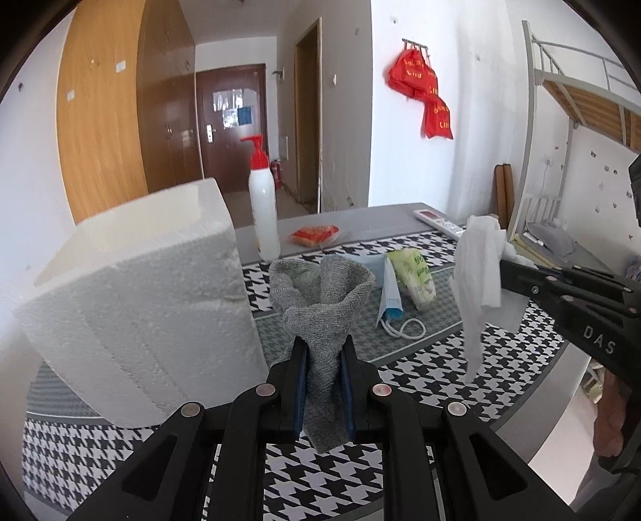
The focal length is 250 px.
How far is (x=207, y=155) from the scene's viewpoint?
118.96 inches

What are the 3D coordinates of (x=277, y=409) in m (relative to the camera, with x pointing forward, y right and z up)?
(0.072, -0.015, -0.043)

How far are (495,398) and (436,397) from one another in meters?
0.069

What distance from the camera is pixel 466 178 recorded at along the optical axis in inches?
62.76

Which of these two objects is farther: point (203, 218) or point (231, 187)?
point (231, 187)

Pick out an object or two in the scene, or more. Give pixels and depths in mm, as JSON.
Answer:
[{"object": "grey knitted sock", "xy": [325, 305], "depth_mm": 112}, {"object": "white foam open-topped box", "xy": [148, 297], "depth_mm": 109}]

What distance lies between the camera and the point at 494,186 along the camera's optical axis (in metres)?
1.760

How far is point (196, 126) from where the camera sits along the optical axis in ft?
8.697

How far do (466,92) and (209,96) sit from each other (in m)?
3.223

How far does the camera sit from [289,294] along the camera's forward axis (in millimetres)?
127

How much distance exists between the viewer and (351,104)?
1.279m

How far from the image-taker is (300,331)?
108 millimetres

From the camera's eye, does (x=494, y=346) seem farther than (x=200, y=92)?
No

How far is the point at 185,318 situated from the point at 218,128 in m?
3.790

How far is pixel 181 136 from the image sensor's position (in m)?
1.809

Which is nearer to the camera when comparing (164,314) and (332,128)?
(164,314)

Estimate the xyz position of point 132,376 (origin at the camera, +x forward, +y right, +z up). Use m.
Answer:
(0.125, -0.133, -0.068)

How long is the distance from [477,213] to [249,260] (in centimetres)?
217.8
